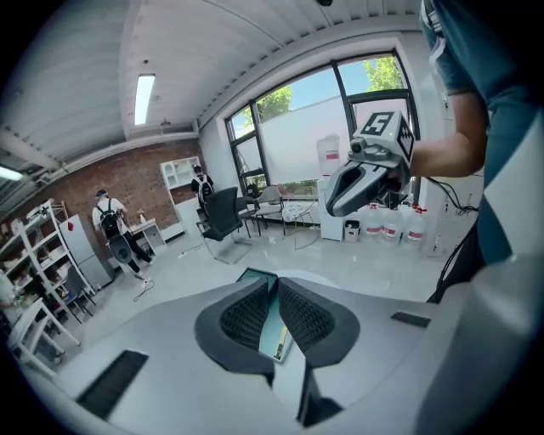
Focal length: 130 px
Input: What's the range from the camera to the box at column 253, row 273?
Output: around 0.50 meters
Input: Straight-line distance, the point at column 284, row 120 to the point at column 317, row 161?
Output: around 1.10 meters
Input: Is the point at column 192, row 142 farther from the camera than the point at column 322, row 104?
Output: yes
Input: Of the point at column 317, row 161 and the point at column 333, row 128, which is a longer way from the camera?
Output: the point at column 317, row 161
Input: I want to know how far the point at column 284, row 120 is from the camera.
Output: around 2.26 meters
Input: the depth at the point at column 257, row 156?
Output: around 3.07 meters
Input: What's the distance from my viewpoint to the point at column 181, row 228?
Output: around 3.41 meters
